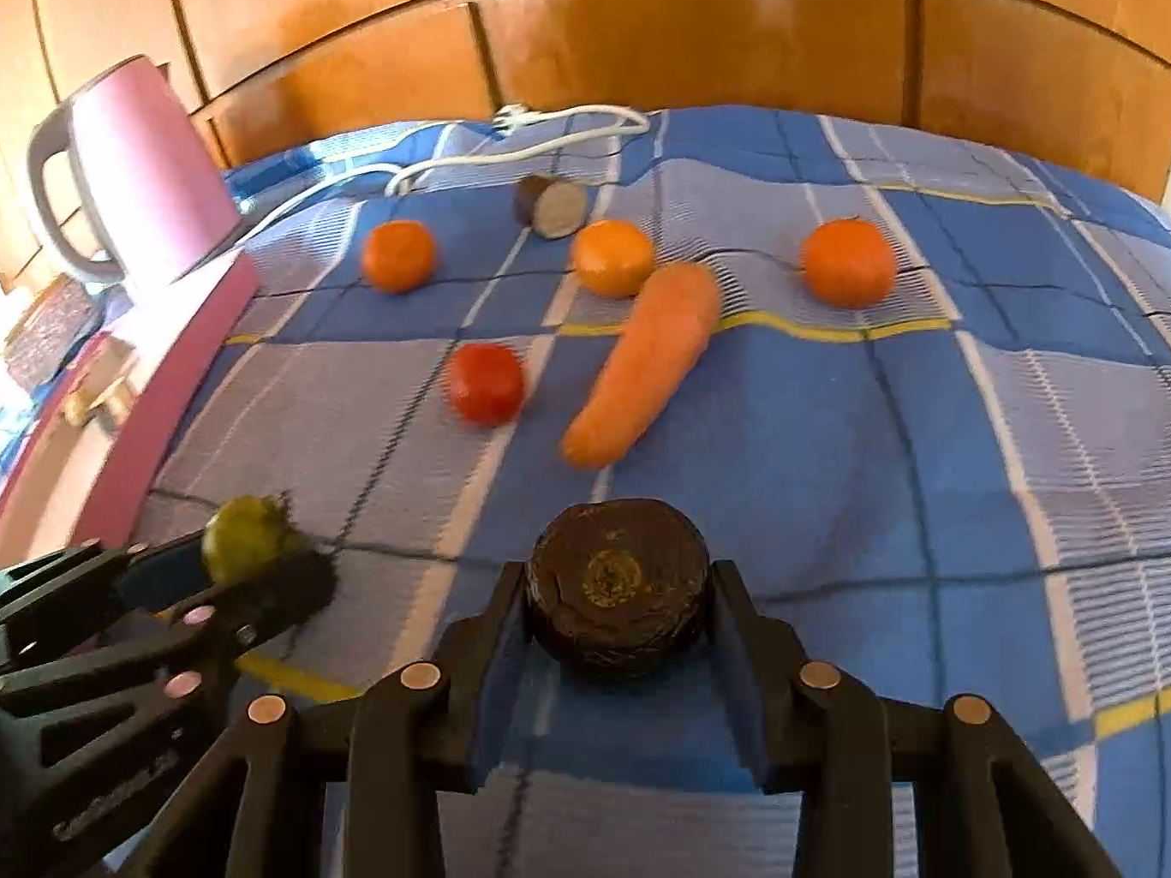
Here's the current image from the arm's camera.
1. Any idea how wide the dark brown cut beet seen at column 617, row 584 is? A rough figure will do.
4 cm
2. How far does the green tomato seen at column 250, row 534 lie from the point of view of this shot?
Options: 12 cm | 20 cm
12 cm
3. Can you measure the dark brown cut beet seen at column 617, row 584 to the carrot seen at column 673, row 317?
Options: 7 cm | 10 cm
10 cm
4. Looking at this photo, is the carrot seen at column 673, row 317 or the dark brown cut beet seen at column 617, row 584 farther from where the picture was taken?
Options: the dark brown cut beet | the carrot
the carrot
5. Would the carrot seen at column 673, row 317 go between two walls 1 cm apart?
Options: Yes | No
No
